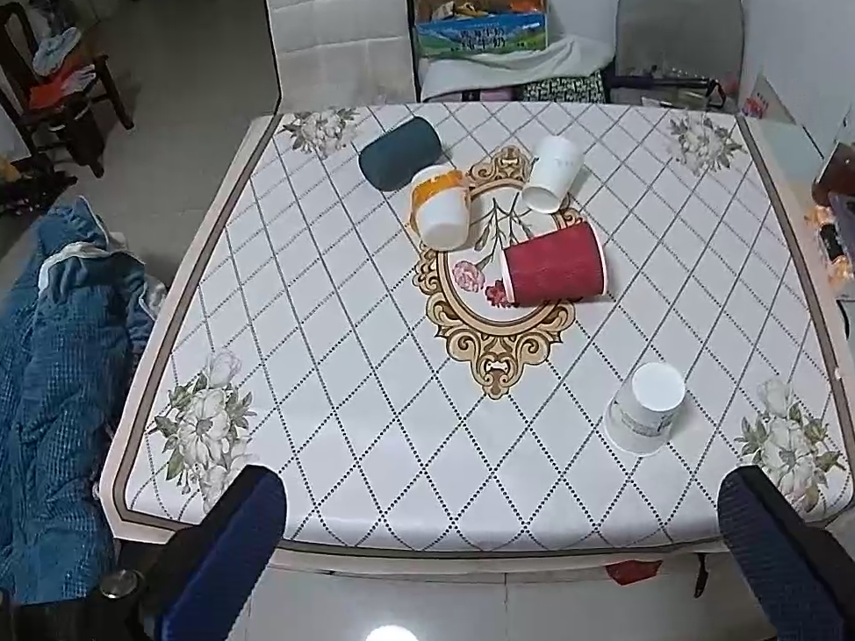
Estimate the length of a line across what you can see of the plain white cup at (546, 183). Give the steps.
Physical span ≈ 11.2 cm
Endpoints: (533, 211), (569, 139)
Span in the image = √((569 - 533)² + (211 - 139)²) = 80 px
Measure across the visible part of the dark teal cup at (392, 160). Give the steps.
Physical span ≈ 12.0 cm
Endpoints: (366, 179), (435, 131)
Span in the image = √((435 - 366)² + (179 - 131)²) = 84 px
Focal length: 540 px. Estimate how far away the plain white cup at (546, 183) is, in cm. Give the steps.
Distance = focal length · physical span / span in the image = 540 · 11.2 / 80 = 75.6 cm
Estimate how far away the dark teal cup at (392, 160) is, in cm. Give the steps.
Distance = focal length · physical span / span in the image = 540 · 12.0 / 84 = 77.1 cm
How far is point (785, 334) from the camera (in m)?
0.616
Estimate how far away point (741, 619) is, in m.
1.027
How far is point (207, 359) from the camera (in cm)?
58.8
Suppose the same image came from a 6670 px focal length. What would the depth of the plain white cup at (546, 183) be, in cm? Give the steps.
Distance = focal length · physical span / span in the image = 6670 · 11.2 / 80 = 933.8 cm
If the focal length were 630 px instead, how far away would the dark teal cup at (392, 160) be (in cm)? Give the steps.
Distance = focal length · physical span / span in the image = 630 · 12.0 / 84 = 90.0 cm
